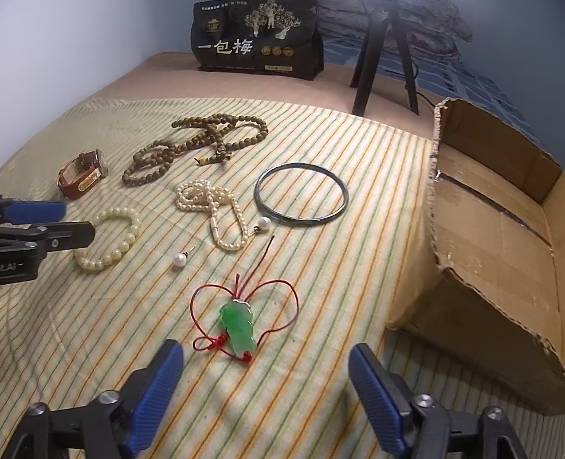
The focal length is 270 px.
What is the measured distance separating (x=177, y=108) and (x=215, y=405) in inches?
13.51

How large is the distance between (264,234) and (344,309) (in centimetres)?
7.0

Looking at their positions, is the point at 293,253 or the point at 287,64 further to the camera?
the point at 287,64

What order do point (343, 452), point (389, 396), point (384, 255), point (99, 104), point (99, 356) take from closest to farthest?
1. point (389, 396)
2. point (343, 452)
3. point (99, 356)
4. point (384, 255)
5. point (99, 104)

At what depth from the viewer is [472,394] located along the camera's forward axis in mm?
105

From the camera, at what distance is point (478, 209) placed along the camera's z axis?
19.6 centimetres

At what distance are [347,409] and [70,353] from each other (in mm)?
164

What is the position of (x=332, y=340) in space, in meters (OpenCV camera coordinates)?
(0.027, 0.057, 0.130)

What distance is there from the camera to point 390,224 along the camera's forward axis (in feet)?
0.603

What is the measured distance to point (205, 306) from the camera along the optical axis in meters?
0.142

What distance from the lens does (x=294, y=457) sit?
0.299ft

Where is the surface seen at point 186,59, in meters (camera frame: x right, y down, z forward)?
(-0.213, -0.413, 0.526)

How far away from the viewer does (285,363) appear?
123 mm

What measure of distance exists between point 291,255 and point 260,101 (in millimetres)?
236

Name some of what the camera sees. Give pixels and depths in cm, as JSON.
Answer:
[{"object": "green pendant", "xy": [237, 327], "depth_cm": 13.2}]

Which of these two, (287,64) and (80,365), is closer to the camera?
(80,365)

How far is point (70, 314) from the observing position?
13.3cm

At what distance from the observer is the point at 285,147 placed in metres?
0.248
